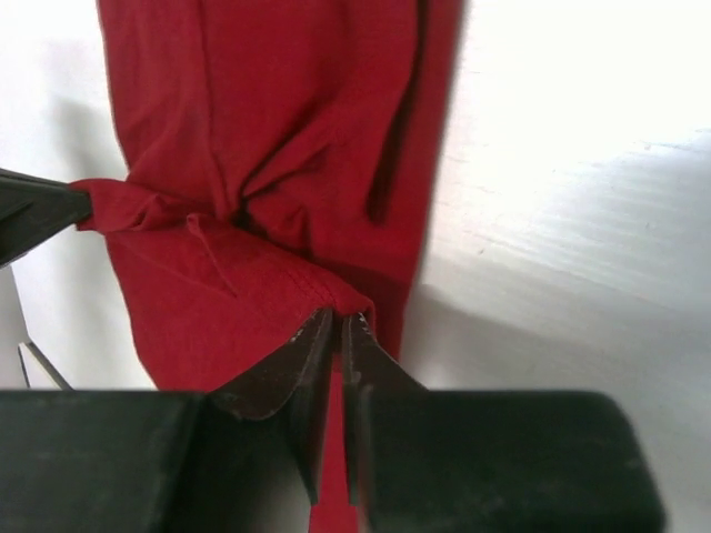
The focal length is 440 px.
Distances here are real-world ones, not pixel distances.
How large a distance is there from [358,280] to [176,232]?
120mm

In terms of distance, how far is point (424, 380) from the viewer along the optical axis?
0.19 m

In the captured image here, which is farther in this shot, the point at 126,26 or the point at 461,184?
the point at 126,26

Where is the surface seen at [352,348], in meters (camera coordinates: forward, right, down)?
(0.106, -0.001, 0.018)

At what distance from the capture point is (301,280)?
0.18m

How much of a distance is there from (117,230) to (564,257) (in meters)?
0.26

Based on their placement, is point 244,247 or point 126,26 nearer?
point 244,247

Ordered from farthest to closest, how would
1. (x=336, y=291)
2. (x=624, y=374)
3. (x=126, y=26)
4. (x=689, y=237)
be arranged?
1. (x=126, y=26)
2. (x=336, y=291)
3. (x=624, y=374)
4. (x=689, y=237)

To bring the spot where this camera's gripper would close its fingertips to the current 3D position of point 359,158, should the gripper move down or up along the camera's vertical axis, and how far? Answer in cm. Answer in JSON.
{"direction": "up", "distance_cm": 6.1}

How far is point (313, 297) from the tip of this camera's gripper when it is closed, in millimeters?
31

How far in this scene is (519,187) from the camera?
0.473 feet

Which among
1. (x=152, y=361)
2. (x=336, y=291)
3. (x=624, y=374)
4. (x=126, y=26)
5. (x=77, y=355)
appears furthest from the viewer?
(x=77, y=355)

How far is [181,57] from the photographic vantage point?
217 mm

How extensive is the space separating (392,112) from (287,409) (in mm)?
117

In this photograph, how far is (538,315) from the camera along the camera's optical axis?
0.498 feet

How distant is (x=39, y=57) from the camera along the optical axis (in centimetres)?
36.6

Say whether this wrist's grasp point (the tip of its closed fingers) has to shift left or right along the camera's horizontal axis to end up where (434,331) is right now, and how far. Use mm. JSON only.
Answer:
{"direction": "right", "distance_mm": 39}

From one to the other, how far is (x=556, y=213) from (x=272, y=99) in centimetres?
11.9

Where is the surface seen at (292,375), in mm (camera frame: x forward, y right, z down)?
(90, -13, 21)

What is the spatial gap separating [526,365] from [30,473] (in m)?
0.16

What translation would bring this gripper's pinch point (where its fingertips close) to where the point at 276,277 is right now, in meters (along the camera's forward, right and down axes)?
(0.042, -0.029, -0.015)

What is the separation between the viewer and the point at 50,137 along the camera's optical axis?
40.0cm

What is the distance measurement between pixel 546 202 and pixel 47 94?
431mm

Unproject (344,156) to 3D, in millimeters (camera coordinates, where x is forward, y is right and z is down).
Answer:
(170, -4, -46)

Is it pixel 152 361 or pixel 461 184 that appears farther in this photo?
pixel 152 361

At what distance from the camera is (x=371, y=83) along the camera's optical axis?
15.6 cm

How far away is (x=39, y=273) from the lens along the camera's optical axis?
56.5 centimetres
